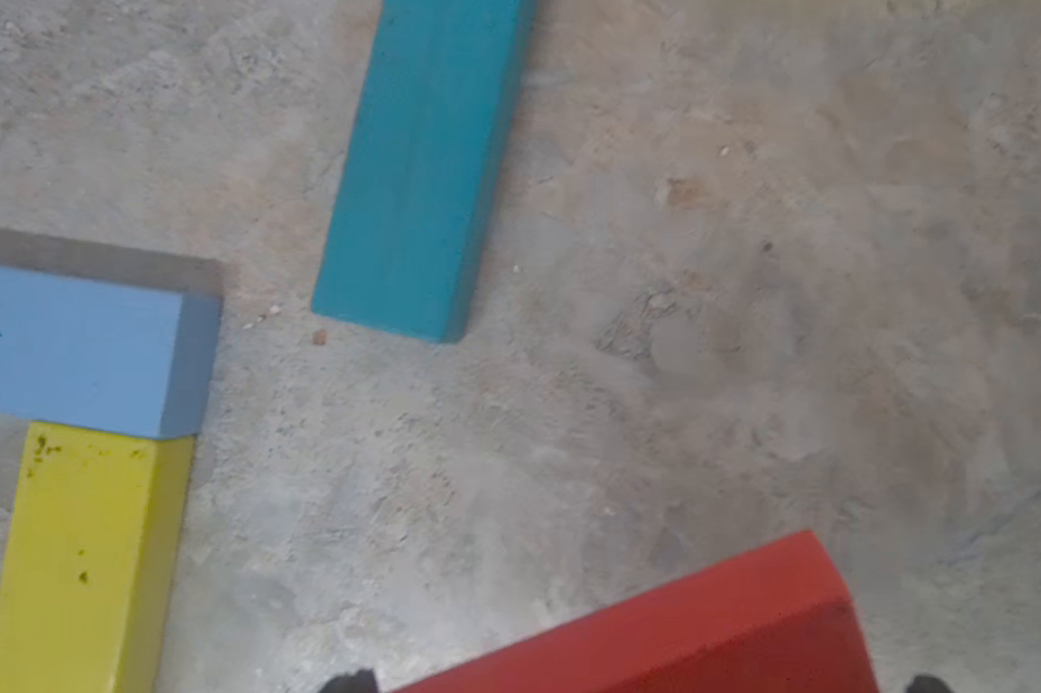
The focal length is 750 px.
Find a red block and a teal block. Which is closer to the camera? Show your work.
Red block: at (611, 648), depth ~ 8.8 cm
Teal block: at (429, 109), depth ~ 15.8 cm
Compare the depths: 8.8 < 15.8
Closer: red block
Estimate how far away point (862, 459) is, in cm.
16.4
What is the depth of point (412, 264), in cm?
15.6
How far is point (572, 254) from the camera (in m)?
0.170
